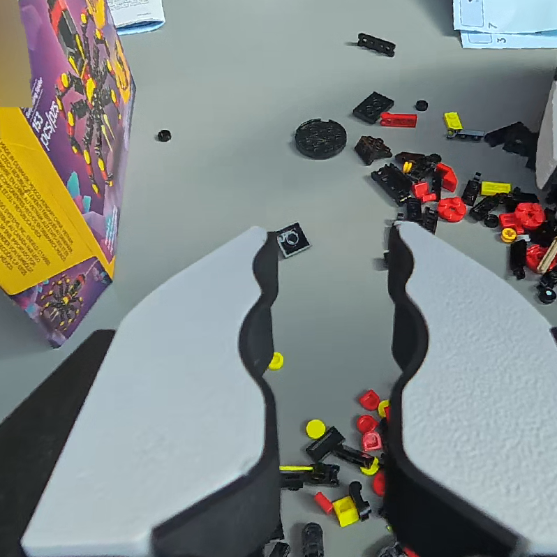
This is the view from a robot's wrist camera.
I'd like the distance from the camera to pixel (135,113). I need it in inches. 14.6 inches.
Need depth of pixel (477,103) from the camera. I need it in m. 0.358 metres.
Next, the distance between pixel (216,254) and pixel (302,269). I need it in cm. 18.2 centimetres.
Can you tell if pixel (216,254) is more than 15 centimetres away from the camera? No.
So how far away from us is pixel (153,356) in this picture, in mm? 90 millimetres.
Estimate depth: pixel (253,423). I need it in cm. 7.7 centimetres.
